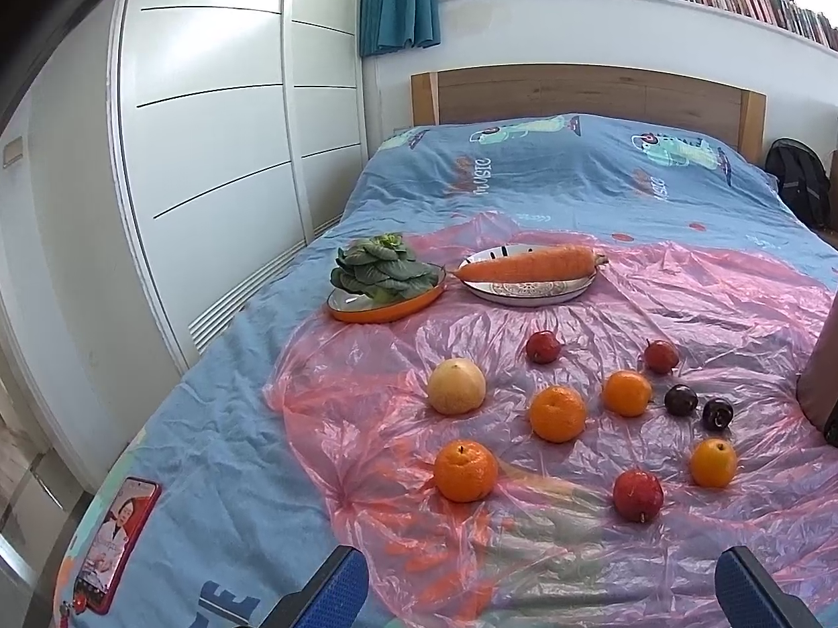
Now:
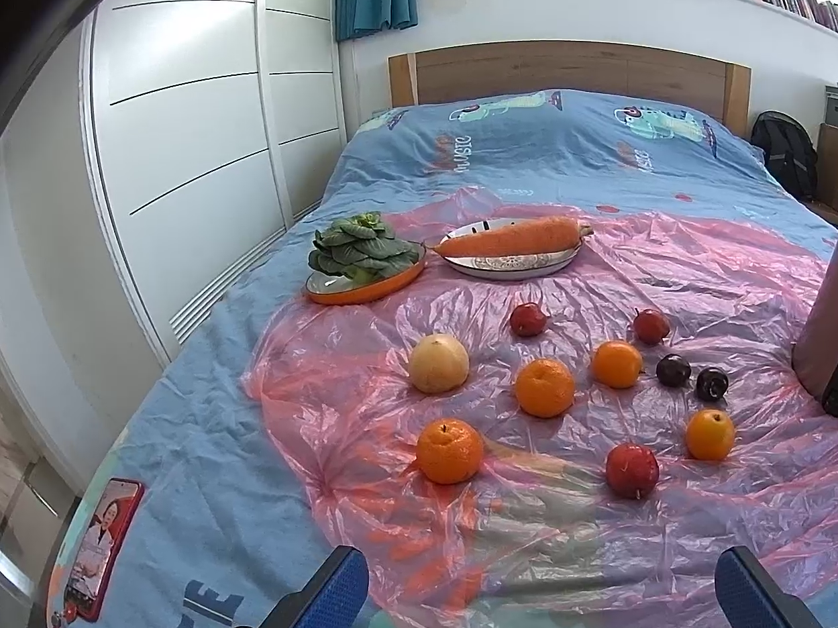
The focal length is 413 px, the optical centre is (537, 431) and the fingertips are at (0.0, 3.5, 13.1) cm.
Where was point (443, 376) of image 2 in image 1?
[460, 399]
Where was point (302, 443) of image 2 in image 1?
[323, 456]
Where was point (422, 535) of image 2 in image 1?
[437, 550]
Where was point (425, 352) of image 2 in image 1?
[444, 375]
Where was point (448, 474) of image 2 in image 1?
[463, 493]
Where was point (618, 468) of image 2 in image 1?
[624, 493]
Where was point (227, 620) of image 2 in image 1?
[242, 621]
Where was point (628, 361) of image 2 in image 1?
[637, 390]
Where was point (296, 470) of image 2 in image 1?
[317, 482]
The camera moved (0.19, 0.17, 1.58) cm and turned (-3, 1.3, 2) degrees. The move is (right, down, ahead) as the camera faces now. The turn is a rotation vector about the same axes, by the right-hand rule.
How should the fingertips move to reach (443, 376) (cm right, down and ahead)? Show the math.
In image 1: (460, 399)
Lens distortion: small
Without the rotation = (460, 399) rotated by (3, -1.3, -2) degrees = (448, 380)
Disparity in x = 448 - 443 = 5 px, too small to triangulate
Depth ≈ 32.4 cm
Right of the camera ≈ -7.6 cm
Down from the camera ≈ -4.4 cm
From the fingertips = (right, down, depth) - fingertips = (-7.6, -4.4, 32.4) - (0.0, 3.5, 13.1) = (-7.6, -7.9, 19.3) cm
If I closed now, would that point be between the fingertips? no
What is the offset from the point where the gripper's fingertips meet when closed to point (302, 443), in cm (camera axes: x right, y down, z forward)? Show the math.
In image 1: (323, 456)
Lens distortion: too large to triangulate
Depth ≈ 28.0 cm
Right of the camera ≈ -18.0 cm
Down from the camera ≈ 0.9 cm
From the fingertips = (right, down, depth) - fingertips = (-18.0, 0.9, 28.0) - (0.0, 3.5, 13.1) = (-18.0, -2.6, 14.9) cm
If I closed now, would that point be between the fingertips? no
